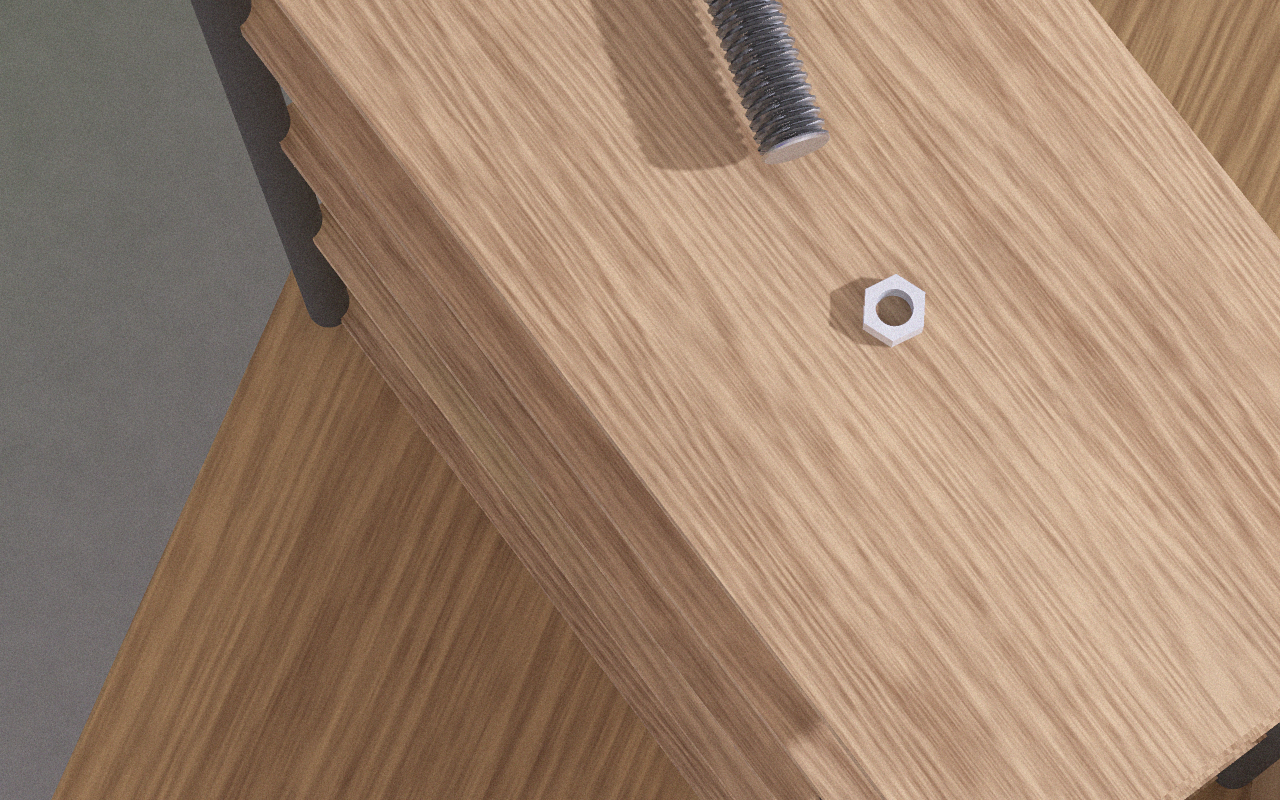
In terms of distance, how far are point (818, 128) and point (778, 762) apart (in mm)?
340

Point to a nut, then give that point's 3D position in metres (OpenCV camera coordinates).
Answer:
[899,290], at (0.070, -0.029, 1.162)

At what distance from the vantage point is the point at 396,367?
5.725ft

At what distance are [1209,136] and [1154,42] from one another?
45 millimetres

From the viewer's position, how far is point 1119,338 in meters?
1.167

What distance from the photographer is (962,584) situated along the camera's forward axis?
115.4 centimetres

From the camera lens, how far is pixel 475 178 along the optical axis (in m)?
1.176

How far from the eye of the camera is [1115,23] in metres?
1.781

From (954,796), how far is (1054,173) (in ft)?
0.564

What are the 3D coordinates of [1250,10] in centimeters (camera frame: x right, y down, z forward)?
(25.1, -16.0, 178.2)

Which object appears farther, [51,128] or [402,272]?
[51,128]

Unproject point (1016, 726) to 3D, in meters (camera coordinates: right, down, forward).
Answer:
(0.100, 0.086, 1.147)

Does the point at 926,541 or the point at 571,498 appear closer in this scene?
the point at 926,541

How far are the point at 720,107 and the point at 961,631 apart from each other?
157mm

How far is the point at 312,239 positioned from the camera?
5.287 feet

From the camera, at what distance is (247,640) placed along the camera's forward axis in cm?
173.4

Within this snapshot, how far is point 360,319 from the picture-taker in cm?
174.9

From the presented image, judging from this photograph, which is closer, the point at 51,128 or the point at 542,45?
the point at 542,45
